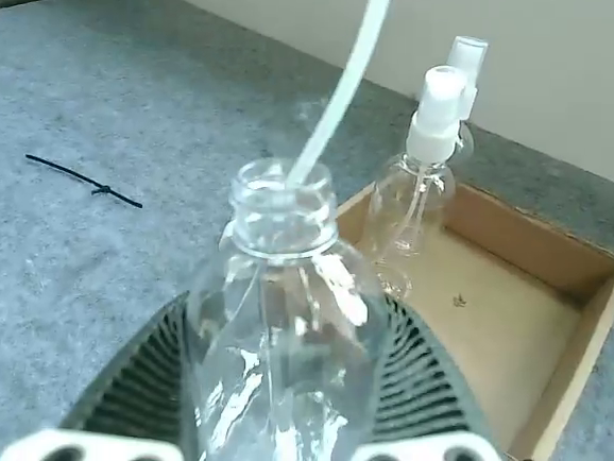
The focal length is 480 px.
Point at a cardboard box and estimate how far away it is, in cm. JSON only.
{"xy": [518, 296], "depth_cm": 30.9}
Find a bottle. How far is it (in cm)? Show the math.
Position in the image: (287, 336)
Opposite edges: (186, 309), (386, 309)
Size in the image = 386 − 186 = 200 px
True size ≈ 4.4 cm
Distance from the camera = focal length × true size ÷ size in the image = 480 × 4.4 ÷ 200 = 10.6 cm
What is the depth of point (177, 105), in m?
0.447
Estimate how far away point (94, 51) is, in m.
0.513
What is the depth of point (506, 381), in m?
0.262
